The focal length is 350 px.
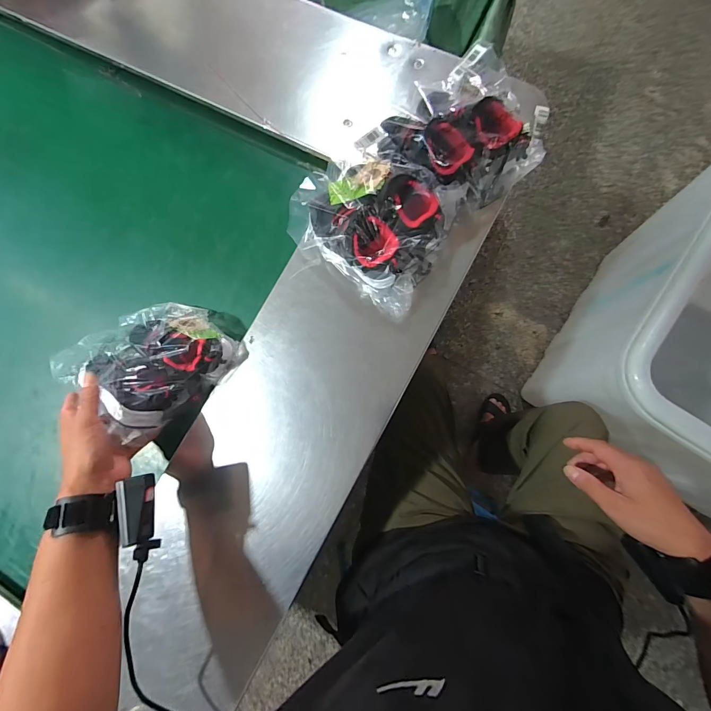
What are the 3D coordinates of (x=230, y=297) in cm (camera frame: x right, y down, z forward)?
(-20.0, -9.3, 55.6)

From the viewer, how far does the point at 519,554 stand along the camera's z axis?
47.6 centimetres

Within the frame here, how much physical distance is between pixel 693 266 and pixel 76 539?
84.7cm

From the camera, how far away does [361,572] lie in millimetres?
526

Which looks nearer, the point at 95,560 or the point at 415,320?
the point at 95,560

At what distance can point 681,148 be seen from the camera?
1.200 m

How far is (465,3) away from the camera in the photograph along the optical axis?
827mm

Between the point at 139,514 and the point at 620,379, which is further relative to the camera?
the point at 620,379

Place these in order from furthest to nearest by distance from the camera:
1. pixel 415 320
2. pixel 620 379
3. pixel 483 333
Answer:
pixel 483 333
pixel 620 379
pixel 415 320

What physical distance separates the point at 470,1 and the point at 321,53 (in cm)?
50.6

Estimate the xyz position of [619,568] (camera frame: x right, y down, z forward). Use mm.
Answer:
(412, 333, 544)

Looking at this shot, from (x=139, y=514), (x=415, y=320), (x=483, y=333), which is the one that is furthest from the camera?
(x=483, y=333)

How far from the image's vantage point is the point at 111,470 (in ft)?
1.319

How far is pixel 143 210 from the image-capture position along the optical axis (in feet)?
1.894

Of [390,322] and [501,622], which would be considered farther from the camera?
[390,322]

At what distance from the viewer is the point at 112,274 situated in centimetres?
56.7

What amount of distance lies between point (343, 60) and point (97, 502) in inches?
28.99

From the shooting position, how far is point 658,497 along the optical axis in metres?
0.387

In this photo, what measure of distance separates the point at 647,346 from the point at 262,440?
1.886 feet

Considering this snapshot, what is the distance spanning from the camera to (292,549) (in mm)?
460

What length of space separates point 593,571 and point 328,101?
84.6cm

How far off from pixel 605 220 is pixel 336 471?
1.298 m

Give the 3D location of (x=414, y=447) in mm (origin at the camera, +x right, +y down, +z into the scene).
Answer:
(104, 161, 614)
